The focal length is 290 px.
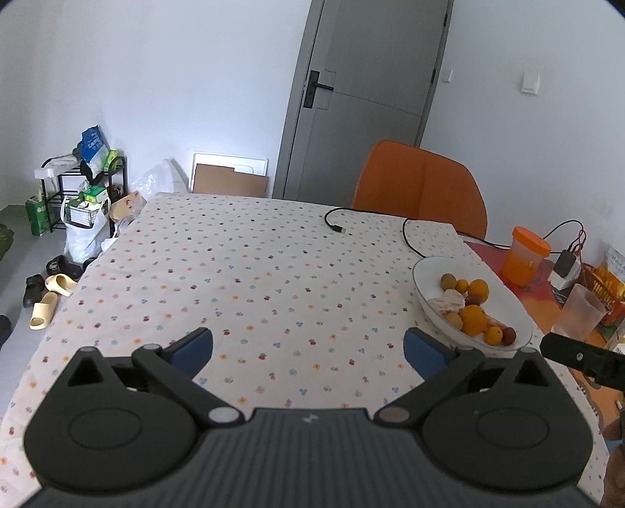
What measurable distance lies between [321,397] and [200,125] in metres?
1.706

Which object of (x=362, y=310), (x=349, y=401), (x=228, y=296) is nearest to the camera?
(x=349, y=401)

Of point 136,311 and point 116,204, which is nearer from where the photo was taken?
point 136,311

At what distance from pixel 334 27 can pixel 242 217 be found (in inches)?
59.10

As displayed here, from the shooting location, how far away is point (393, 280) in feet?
1.396

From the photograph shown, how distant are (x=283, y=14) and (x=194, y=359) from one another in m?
1.815

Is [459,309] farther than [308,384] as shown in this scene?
Yes

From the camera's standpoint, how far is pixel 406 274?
0.446 meters

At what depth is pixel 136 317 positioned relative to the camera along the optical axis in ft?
0.868

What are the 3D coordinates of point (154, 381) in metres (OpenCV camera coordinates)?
(-0.046, 0.036, 0.072)

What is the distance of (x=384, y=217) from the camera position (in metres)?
0.642

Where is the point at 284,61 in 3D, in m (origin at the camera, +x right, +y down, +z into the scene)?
(-0.152, -1.141, 1.377)

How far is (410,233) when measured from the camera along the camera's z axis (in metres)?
0.590

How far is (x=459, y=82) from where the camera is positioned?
1282mm

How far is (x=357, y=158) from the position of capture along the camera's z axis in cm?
173.7

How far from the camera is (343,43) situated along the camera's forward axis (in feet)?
4.385

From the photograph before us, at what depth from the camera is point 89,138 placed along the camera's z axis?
3.965ft

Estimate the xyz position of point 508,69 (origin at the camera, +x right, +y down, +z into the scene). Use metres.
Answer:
(0.923, -0.898, 0.898)

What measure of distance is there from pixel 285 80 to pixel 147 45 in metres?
0.897

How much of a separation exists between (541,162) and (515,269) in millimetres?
680

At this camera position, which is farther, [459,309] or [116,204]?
[116,204]

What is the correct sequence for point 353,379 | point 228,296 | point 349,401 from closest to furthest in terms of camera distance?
point 349,401 → point 353,379 → point 228,296

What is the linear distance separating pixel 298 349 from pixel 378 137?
170.3 centimetres
